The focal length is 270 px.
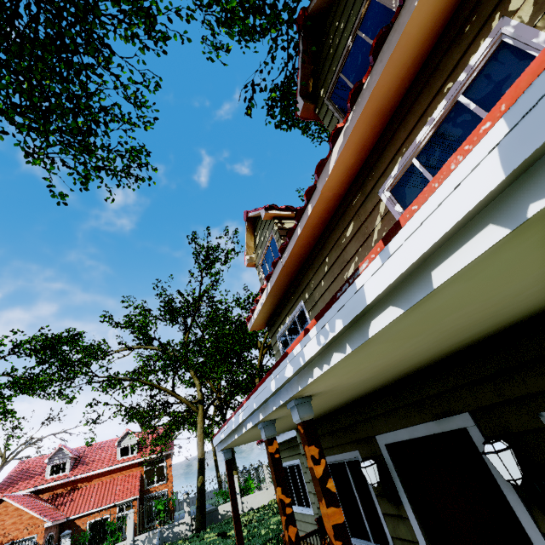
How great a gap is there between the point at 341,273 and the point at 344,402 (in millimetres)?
2116

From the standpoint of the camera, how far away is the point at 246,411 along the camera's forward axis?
11.8ft

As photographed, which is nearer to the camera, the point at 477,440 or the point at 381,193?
the point at 477,440

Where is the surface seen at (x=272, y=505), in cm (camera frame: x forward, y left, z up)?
(1775, -3, -1517)

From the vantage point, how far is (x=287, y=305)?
23.0 ft

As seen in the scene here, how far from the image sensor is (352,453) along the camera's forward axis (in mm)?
4793

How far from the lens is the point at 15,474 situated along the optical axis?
2712cm

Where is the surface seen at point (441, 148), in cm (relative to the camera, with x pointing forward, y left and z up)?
(315, -196, 143)

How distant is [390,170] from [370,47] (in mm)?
2009

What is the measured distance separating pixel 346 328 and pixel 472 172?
1.01 meters

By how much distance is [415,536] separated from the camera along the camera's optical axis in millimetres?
3625

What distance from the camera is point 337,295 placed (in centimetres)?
165

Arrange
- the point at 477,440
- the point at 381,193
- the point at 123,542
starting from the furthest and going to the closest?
1. the point at 123,542
2. the point at 381,193
3. the point at 477,440

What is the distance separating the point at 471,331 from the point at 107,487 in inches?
1423

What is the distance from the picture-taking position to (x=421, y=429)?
136 inches

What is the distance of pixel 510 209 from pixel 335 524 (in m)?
2.58

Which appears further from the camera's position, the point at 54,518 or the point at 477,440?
the point at 54,518

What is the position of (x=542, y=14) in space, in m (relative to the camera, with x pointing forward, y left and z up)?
(2.26, -2.24, 2.13)

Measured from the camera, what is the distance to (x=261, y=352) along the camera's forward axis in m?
22.1

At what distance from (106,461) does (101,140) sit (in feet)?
105

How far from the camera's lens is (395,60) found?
10.4 ft

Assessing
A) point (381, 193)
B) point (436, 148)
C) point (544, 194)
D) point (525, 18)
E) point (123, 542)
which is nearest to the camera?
point (544, 194)

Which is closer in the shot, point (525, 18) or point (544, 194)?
point (544, 194)
